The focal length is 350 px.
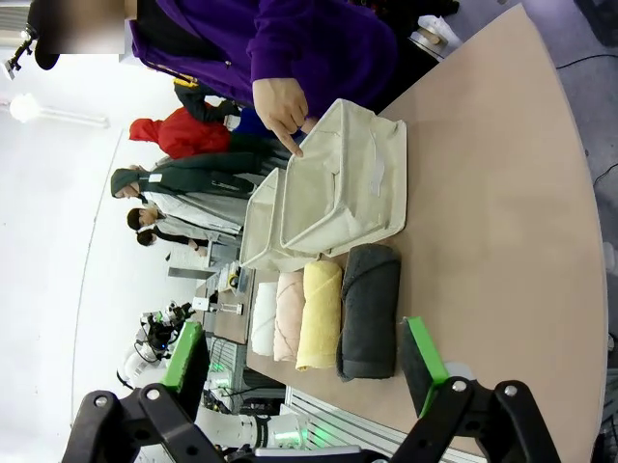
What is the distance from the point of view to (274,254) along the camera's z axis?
0.823 m

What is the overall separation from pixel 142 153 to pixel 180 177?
3955 mm

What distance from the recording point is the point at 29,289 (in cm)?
398.8

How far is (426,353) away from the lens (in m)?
0.108

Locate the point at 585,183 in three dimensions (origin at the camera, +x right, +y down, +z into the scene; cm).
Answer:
(28.9, -5.7, 28.4)

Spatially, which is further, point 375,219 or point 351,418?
point 351,418

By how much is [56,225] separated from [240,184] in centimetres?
421.6

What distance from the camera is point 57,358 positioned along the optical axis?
3910mm

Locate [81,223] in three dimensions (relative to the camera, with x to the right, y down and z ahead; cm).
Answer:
(-360.8, -22.5, 471.7)

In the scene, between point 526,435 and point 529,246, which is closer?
point 526,435

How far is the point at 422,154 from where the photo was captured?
55.3cm

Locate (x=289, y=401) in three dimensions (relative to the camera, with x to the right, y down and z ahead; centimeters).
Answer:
(-7.7, 59.5, 117.5)

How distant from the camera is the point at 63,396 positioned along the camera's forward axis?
3751mm

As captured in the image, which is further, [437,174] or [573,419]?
[437,174]

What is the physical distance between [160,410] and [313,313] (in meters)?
0.590

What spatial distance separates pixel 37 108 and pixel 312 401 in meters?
5.951

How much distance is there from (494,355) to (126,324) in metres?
5.264

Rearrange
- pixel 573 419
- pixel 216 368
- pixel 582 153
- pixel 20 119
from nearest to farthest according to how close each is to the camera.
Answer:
1. pixel 573 419
2. pixel 582 153
3. pixel 216 368
4. pixel 20 119

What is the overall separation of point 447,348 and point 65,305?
17.861ft

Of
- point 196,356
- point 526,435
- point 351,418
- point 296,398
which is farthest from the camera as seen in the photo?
point 296,398

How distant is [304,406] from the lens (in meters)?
1.064

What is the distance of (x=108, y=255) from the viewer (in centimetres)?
484.0

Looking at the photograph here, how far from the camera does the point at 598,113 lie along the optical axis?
91.6cm
